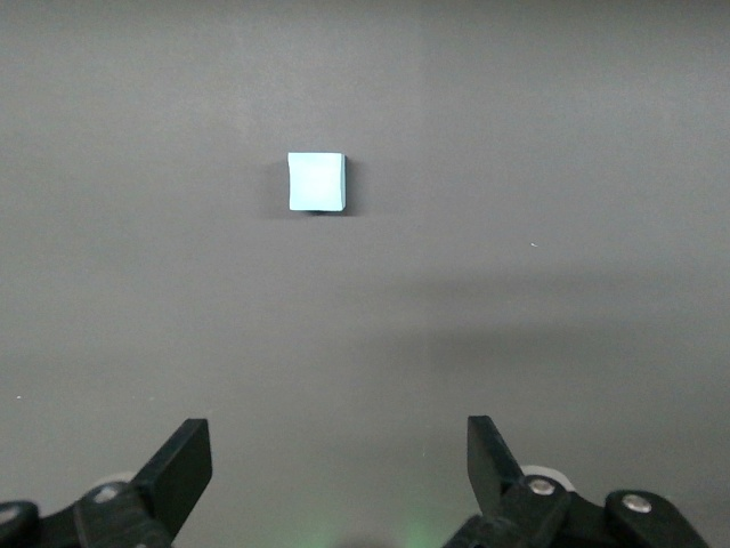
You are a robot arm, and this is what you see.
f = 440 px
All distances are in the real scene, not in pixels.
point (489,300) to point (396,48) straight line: 323 millimeters
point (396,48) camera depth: 500 millimeters
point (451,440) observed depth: 614 millimeters
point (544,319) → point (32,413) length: 713 millimeters
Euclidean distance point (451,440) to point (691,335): 347 millimeters
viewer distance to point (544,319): 573 millimeters
